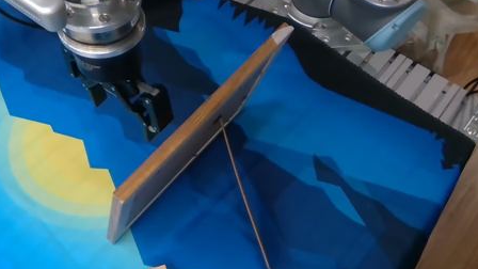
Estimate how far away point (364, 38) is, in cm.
90.1
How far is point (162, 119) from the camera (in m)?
0.575
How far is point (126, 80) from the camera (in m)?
0.538
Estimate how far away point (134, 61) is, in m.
0.522
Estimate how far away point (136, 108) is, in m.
0.570
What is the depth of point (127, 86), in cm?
54.4
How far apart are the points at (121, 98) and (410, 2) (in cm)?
54.1
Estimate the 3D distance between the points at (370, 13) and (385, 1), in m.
0.034
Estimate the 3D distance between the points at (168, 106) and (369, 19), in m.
0.477
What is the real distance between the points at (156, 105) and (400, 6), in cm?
50.8
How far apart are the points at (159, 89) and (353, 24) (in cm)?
50.5
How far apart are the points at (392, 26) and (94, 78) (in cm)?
55.7
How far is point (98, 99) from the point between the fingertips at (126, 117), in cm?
4.4
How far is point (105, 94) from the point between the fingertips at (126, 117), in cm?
4.5
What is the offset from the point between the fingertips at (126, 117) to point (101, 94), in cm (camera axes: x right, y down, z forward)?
-3.3, -3.1, 0.4
